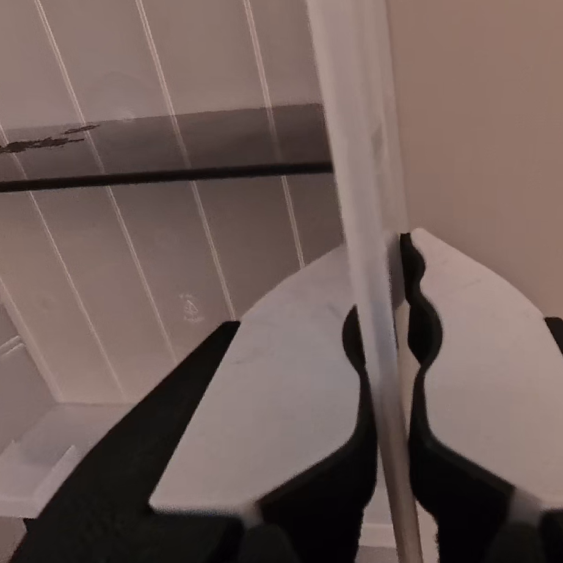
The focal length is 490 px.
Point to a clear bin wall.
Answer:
[358, 126]

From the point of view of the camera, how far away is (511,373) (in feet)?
0.252

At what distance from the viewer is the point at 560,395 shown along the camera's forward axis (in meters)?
0.071

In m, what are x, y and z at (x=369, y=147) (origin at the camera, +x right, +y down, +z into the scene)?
(0.014, -0.020, 0.074)

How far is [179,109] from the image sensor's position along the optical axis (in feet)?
0.583

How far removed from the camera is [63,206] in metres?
0.214

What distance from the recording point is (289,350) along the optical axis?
92mm

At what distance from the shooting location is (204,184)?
187 millimetres

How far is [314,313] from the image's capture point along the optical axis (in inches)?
3.91

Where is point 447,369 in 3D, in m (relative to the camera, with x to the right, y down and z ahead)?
(0.029, 0.015, 0.080)

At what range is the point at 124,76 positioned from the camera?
179mm
